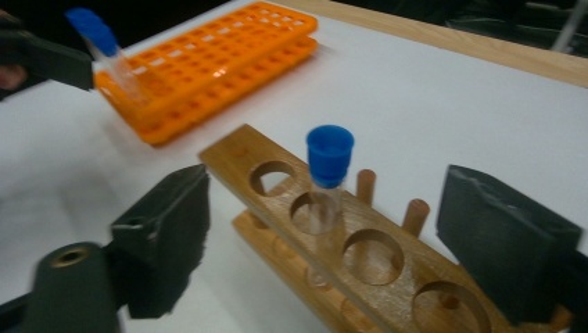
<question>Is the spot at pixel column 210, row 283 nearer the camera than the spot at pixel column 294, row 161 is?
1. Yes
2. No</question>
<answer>2</answer>
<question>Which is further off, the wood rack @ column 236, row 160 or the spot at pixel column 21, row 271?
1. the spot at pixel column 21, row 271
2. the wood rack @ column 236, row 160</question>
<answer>1</answer>
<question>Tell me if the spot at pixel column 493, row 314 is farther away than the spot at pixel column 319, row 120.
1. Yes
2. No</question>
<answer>2</answer>
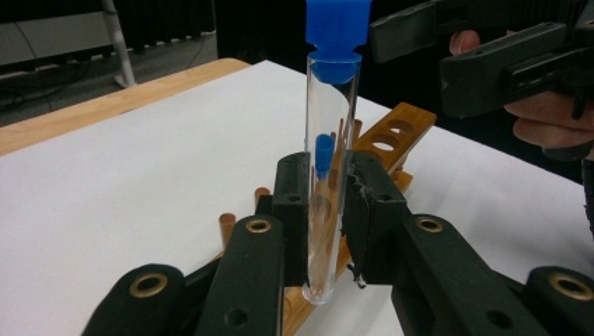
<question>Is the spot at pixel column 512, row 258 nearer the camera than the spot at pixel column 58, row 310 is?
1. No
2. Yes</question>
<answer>1</answer>
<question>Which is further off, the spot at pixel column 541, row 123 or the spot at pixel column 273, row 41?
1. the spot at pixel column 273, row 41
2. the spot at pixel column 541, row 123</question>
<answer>1</answer>
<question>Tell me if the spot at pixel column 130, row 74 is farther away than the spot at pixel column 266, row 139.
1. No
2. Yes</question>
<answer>2</answer>
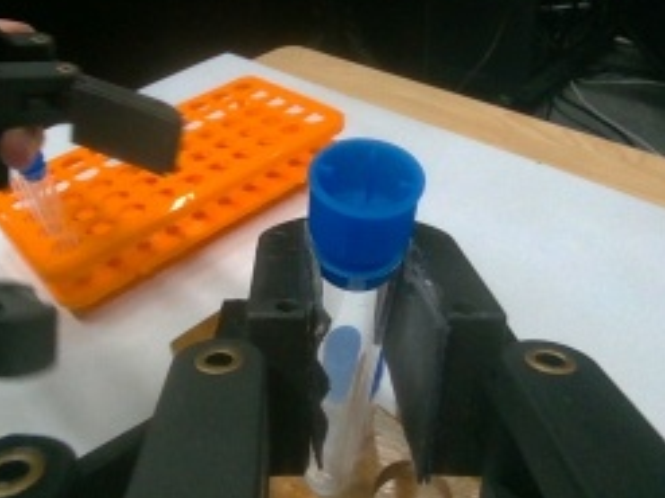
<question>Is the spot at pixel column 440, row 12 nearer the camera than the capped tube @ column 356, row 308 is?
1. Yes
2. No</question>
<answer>2</answer>
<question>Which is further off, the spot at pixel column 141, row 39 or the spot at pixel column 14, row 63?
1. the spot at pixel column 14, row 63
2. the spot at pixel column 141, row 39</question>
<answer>2</answer>
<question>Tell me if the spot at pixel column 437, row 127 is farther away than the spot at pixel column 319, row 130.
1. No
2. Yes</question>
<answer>2</answer>
